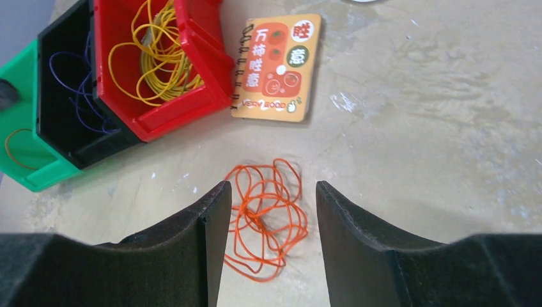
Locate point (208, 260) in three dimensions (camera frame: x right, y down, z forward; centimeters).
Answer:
(-2.4, 3.6, 9.7)

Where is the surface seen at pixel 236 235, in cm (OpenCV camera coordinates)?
(-4.0, 7.6, 27.4)

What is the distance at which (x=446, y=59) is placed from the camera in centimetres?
21.0

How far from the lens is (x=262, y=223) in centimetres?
26.3

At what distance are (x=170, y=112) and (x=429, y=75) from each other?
0.238 meters

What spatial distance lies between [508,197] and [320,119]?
0.147 meters

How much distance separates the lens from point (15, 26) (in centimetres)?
53.1

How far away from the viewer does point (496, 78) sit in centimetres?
19.4

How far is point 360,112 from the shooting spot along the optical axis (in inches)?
9.26

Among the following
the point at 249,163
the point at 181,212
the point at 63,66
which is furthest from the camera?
the point at 63,66

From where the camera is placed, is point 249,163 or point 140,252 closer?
point 140,252

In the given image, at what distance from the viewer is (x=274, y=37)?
27.2 centimetres

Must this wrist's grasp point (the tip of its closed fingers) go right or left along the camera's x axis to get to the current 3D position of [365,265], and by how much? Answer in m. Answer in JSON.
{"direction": "right", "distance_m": 0.024}

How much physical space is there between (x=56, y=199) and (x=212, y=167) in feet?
1.043

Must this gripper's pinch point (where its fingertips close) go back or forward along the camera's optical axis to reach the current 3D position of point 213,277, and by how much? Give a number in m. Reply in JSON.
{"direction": "back", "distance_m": 0.045}

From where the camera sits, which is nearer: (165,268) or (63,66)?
(165,268)

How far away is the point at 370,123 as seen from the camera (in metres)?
0.230

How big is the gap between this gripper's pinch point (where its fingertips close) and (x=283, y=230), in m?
0.115

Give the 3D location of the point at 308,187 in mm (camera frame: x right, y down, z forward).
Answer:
(29, 26, 248)

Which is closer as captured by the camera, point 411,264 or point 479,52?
point 411,264

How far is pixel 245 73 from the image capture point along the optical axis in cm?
28.0

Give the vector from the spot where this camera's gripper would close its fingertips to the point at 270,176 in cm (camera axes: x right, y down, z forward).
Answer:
(-0.4, 0.3, 11.6)

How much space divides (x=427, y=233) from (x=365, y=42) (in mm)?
164

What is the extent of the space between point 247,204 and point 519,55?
0.797 feet

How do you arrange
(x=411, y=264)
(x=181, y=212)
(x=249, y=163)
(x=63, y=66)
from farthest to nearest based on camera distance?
(x=63, y=66)
(x=249, y=163)
(x=181, y=212)
(x=411, y=264)

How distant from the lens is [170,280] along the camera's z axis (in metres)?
0.063

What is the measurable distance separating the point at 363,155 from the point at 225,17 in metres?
0.227
